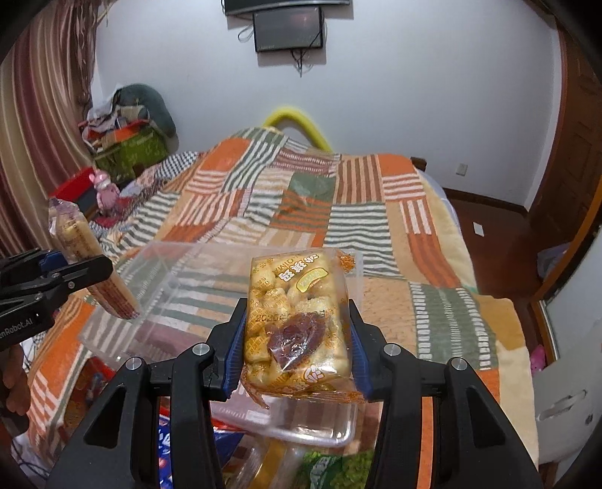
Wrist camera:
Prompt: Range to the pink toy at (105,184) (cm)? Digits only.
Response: 78.3

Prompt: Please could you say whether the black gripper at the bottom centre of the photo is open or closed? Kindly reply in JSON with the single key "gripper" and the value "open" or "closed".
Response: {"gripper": "open"}

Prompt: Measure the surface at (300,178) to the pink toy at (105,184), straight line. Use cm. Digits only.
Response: 92.3

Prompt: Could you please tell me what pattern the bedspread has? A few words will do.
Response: Patchwork with striped patches

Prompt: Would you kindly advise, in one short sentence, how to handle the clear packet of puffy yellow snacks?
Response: Hold it gently so the snacks aren't crushed and the wrapper doesn't tear.

